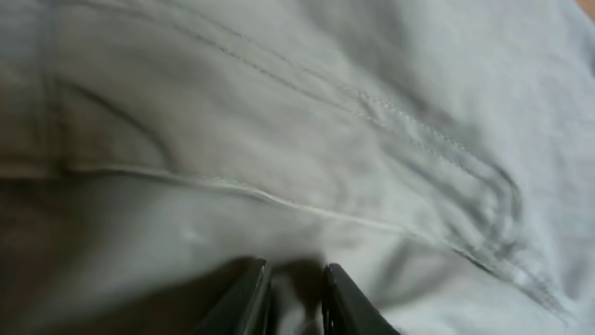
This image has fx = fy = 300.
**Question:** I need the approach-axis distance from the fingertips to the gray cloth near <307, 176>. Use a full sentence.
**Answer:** The gray cloth near <307, 176> lies ahead of the gripper tips, along the gripper axis, by 0.017 m.

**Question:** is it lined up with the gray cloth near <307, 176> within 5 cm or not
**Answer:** Yep.

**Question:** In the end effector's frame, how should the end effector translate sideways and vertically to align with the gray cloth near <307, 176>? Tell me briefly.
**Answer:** The gripper should go 0.004 m right and 0.026 m up.

